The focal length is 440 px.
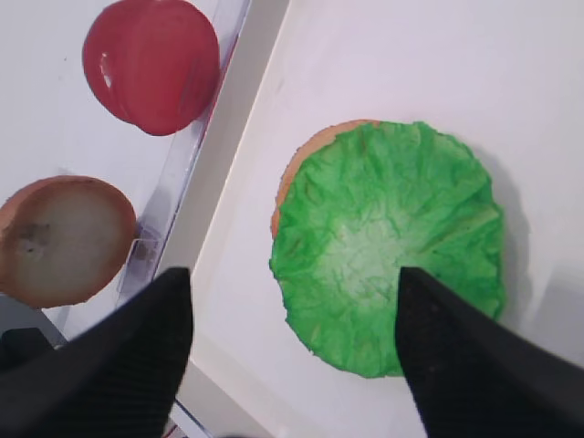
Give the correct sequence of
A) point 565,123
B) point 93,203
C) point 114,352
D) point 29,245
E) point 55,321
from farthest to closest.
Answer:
point 55,321 > point 93,203 > point 29,245 > point 565,123 > point 114,352

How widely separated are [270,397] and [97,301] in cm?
18.9

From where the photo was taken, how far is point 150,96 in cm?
26.4

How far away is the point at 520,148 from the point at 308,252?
11.1cm

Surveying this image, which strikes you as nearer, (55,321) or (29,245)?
(29,245)

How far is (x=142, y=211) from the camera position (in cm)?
35.0

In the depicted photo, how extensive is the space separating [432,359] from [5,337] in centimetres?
46.3

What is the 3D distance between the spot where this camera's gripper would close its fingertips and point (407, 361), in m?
0.034

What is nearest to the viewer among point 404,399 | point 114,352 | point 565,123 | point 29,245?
point 114,352

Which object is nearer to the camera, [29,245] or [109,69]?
[109,69]

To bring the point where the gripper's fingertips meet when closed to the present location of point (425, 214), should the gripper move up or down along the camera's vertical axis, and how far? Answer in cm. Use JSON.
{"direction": "up", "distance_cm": 2.1}

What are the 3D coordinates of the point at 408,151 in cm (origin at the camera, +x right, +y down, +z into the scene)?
(5.2, -2.5, 20.5)

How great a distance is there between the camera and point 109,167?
38.5 centimetres

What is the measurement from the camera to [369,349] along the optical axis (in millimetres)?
206

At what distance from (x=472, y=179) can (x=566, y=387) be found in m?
0.134

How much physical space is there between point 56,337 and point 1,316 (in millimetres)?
71

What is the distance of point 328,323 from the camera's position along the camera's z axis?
0.220m

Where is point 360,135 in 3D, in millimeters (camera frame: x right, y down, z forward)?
(33, -34, 221)

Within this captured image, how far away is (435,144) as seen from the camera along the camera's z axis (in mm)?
199

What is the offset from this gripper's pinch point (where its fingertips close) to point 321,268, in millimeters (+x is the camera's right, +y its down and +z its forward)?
(14, 7, 104)

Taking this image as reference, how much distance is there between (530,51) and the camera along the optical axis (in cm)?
20.2

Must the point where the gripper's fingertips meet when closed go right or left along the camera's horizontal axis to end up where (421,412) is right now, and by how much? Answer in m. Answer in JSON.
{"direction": "right", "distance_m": 0.030}

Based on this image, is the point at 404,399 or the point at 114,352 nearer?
the point at 114,352

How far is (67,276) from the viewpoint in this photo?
11.99 inches

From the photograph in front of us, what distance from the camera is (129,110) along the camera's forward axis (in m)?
0.258

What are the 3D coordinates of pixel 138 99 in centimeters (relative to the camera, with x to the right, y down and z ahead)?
(-9.0, -6.1, 25.9)

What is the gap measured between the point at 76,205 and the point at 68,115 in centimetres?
17.8
